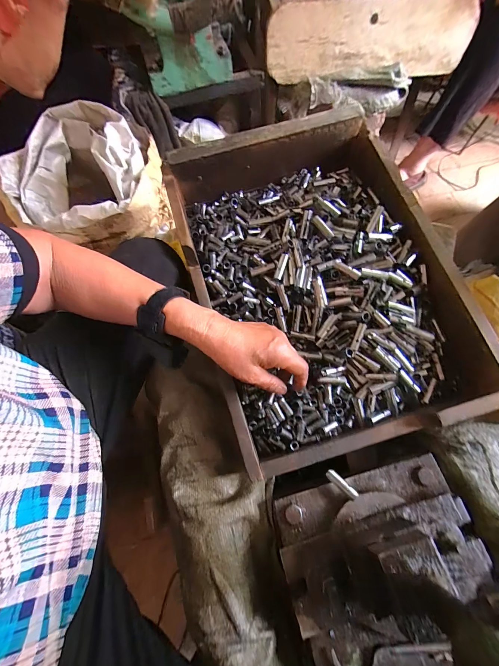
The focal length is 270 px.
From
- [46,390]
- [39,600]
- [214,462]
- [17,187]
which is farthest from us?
[17,187]

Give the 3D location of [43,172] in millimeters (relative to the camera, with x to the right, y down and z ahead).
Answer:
(-530, -412, 695)

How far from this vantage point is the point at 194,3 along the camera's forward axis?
22.22 inches

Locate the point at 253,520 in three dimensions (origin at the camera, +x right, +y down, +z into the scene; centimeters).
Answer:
(0.5, 23.4, 33.7)

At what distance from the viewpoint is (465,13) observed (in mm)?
696

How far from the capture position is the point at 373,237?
0.386 m

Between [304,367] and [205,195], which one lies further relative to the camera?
[205,195]

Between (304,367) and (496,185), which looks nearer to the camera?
(304,367)

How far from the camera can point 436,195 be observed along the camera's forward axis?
1141mm

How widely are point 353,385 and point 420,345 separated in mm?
105

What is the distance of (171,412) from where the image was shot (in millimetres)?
402

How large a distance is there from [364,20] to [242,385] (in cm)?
102.4

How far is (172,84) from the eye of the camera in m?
0.726

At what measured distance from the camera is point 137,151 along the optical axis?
622 mm

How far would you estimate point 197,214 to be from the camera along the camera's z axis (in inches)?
18.48

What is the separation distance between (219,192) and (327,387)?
38.5 centimetres

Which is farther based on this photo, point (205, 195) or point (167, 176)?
point (205, 195)

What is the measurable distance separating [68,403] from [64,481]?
0.081 m

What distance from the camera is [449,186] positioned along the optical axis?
1167 millimetres

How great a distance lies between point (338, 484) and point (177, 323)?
0.870 ft

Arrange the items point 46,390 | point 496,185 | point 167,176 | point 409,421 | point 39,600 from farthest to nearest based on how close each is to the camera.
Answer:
point 496,185 > point 167,176 > point 409,421 > point 46,390 > point 39,600

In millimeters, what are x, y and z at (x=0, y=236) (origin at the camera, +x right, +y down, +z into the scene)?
(-228, -89, 247)

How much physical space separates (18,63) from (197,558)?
1.030 meters
